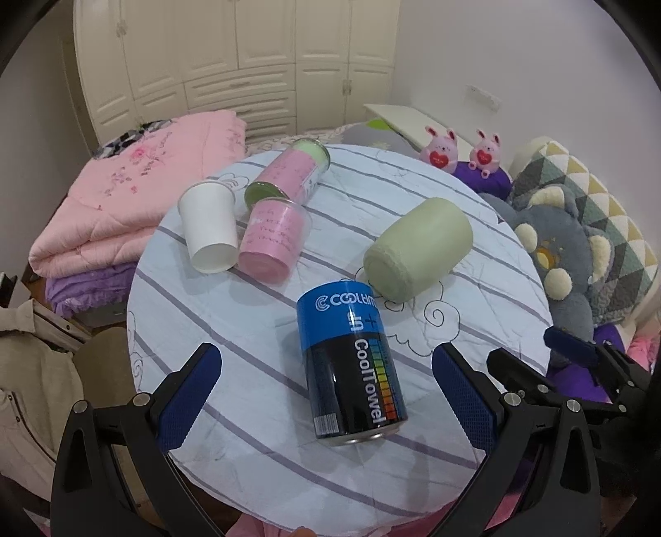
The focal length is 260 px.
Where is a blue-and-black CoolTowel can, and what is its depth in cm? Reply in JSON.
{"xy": [351, 364], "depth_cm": 15.0}
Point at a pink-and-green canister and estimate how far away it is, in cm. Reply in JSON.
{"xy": [293, 174], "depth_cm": 28.2}
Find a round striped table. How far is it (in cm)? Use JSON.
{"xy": [248, 434], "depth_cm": 16.4}
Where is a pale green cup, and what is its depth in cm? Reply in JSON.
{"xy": [417, 248], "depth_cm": 21.1}
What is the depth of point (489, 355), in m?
0.127
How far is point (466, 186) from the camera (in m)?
0.396
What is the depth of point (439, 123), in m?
1.307
